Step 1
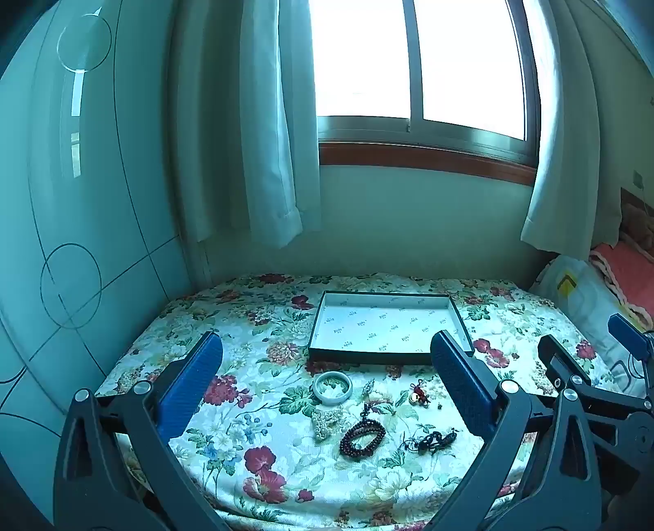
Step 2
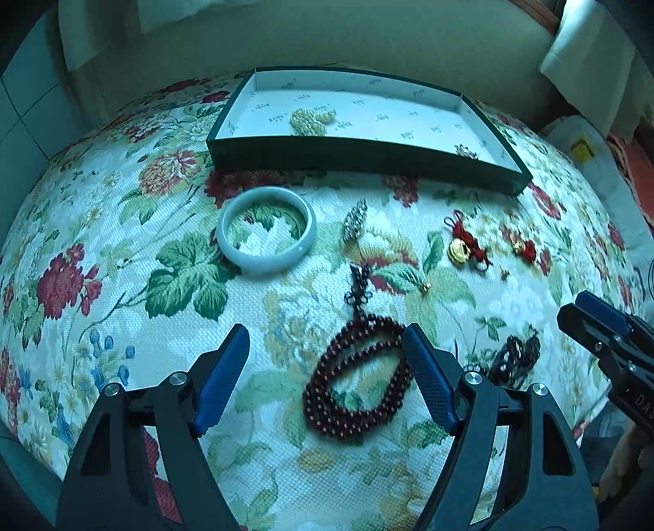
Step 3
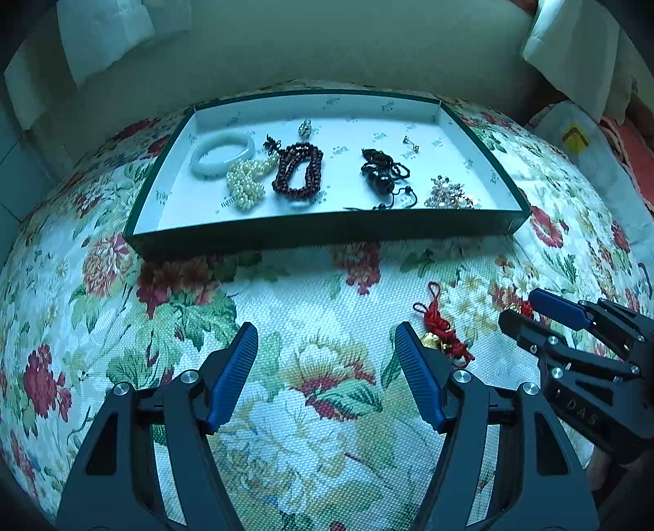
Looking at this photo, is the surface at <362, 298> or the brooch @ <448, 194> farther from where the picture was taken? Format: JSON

{"answer": "brooch @ <448, 194>"}

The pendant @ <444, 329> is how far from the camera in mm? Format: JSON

{"answer_mm": 139}

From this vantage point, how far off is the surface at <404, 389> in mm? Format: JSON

{"answer_mm": 130}

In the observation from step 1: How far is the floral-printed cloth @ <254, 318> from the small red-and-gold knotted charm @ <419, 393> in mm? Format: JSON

{"answer_mm": 415}

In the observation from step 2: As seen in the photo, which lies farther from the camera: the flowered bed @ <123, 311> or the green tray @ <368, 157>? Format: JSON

{"answer": "green tray"}

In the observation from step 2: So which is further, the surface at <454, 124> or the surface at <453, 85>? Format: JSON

{"answer": "surface at <453, 85>"}

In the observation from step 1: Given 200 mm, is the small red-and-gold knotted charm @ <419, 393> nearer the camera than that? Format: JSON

{"answer": false}

